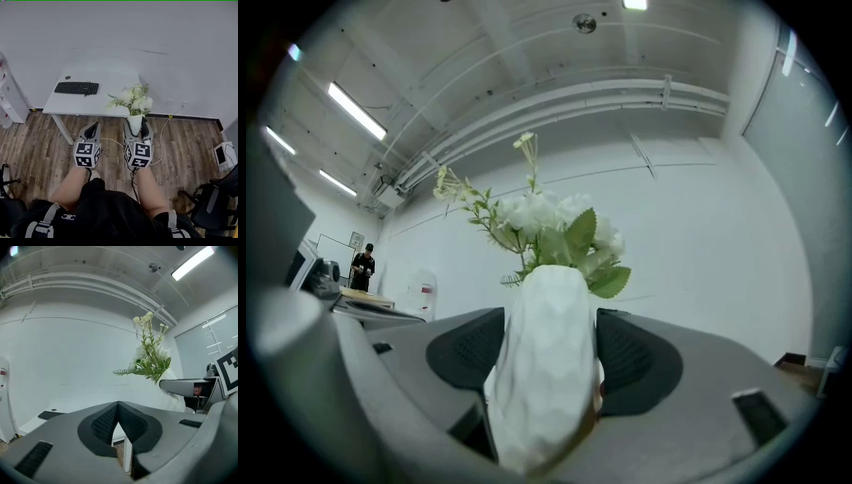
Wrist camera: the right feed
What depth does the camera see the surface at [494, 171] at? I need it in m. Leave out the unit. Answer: 2.045
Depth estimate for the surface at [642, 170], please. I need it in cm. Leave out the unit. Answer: 129.3
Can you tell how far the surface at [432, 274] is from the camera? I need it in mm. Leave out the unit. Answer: 1694
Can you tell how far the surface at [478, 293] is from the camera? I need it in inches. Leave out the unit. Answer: 53.4
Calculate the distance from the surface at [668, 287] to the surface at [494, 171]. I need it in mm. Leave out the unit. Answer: 2560
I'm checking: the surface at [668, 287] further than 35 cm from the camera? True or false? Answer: True.
